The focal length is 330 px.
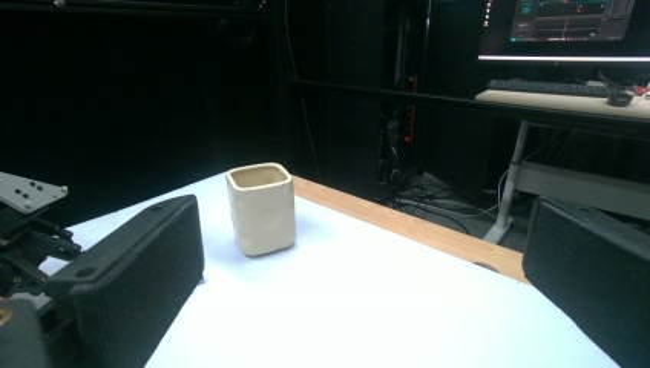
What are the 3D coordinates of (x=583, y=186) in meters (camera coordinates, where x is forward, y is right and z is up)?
(1.470, 1.149, -0.011)

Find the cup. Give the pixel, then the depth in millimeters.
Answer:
[261,209], 435 millimeters

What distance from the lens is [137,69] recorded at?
118.8 centimetres

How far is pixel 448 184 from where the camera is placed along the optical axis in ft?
6.995

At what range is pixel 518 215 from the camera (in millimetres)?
1922

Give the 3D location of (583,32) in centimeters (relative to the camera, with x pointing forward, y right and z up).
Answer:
(129.7, 101.3, 59.2)

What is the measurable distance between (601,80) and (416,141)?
1.063 m

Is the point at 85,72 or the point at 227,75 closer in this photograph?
the point at 85,72

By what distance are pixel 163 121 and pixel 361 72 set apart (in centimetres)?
91.6

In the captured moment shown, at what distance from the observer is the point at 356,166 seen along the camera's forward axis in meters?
1.827

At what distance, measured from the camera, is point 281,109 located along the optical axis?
162.3cm

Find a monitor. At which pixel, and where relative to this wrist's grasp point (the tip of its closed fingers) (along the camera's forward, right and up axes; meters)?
(572, 26), offset (1.199, 0.974, 0.630)

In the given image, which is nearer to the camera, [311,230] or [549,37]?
[311,230]

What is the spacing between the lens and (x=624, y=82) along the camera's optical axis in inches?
54.77

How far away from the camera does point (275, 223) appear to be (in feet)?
1.487

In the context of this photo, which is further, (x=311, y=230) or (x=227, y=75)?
(x=227, y=75)

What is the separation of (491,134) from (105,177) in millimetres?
1792

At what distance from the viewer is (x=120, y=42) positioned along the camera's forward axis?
1131mm

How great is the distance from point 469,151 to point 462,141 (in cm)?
8.4
